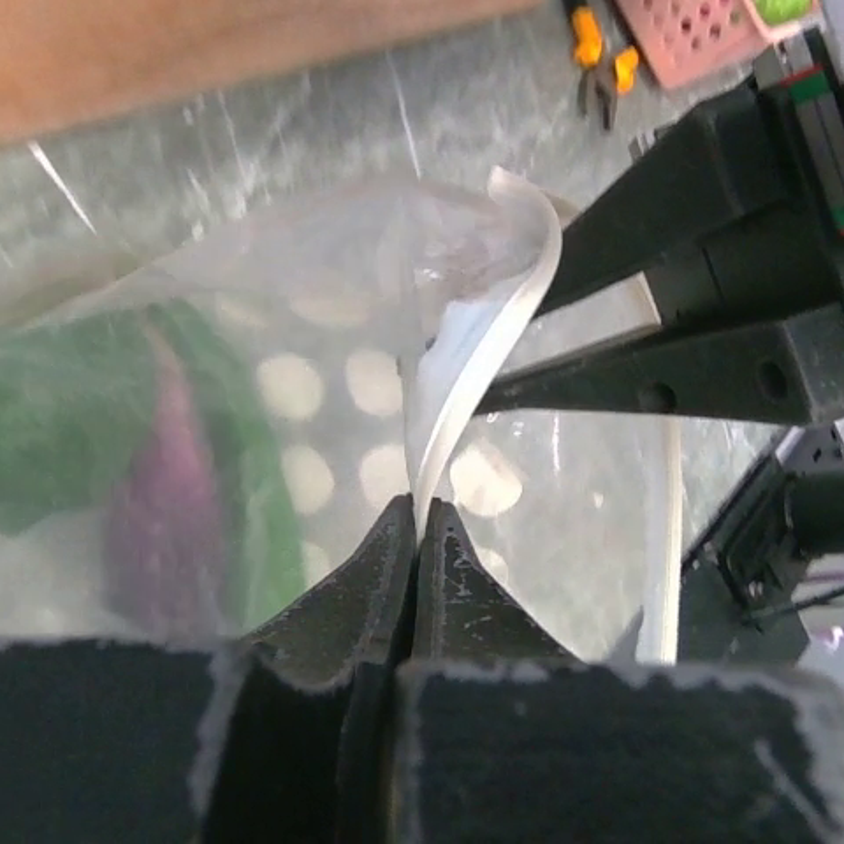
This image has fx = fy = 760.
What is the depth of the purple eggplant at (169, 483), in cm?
29.9
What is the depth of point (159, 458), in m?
0.32
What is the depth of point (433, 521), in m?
0.13
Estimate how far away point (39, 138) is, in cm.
30.6
